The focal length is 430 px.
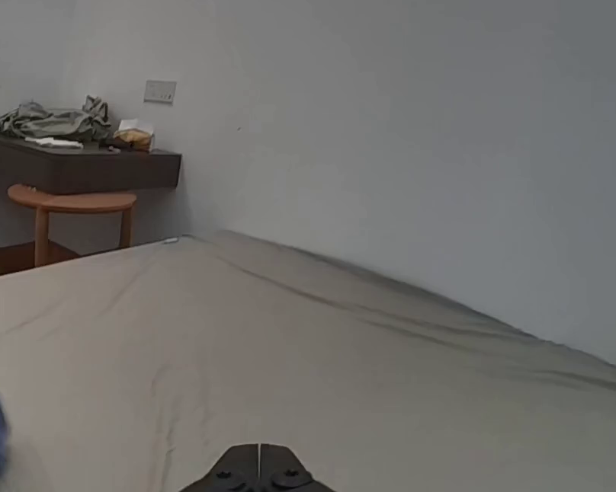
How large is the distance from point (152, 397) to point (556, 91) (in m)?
1.310

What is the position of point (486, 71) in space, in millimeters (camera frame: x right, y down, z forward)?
(552, -532, 1199)

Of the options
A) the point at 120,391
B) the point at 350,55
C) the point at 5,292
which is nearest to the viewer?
the point at 120,391

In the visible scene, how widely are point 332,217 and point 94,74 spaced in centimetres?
141.5

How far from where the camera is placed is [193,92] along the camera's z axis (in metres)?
1.645

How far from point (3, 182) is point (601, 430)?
2554 mm

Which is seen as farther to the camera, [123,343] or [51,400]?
[123,343]

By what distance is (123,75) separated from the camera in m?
1.783

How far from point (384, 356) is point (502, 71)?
0.920 meters

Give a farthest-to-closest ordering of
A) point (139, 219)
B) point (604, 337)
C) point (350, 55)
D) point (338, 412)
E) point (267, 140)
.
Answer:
1. point (139, 219)
2. point (267, 140)
3. point (350, 55)
4. point (604, 337)
5. point (338, 412)

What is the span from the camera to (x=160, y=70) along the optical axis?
1.694 metres

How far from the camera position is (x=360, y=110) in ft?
4.548

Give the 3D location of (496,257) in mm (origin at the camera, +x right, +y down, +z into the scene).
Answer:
(586, 29, 1269)

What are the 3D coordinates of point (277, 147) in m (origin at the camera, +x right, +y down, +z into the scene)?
(-0.104, -0.356, 1.531)

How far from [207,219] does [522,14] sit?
1.363 meters

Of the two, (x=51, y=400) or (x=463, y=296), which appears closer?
(x=51, y=400)

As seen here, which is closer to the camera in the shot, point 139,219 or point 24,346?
point 24,346

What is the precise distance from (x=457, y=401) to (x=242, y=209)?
1.097 metres

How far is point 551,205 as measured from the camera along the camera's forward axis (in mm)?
1176

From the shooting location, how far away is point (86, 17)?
6.041ft

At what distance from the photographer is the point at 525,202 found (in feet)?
3.972

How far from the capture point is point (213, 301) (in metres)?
0.999

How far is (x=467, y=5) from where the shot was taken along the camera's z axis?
1.181 metres
